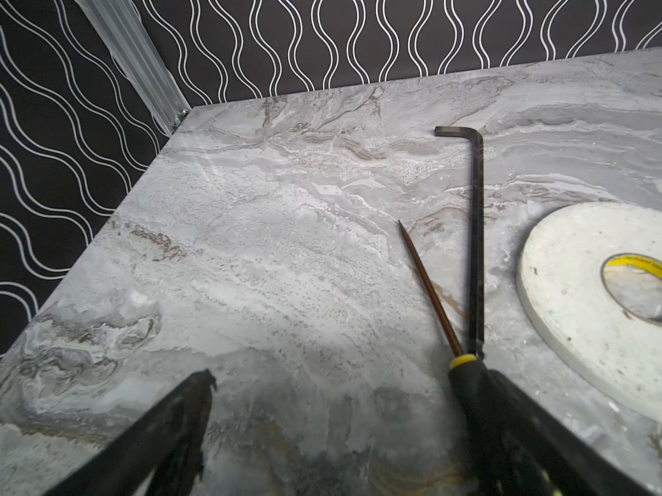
From this vantage point, how far off is pixel (444,325)?
(a) 15cm
(b) 30cm
(c) 4cm
(d) 7cm

a

Which of these two is further from the camera: pixel (120,353), pixel (406,333)?
(a) pixel (406,333)
(b) pixel (120,353)

b

Give the depth of pixel (37,400) relative to the camera.
(a) 18cm
(b) 26cm

a

Could you estimate how far pixel (375,176) is from the camera?
(a) 5cm
(b) 24cm
(c) 14cm
(d) 8cm

b

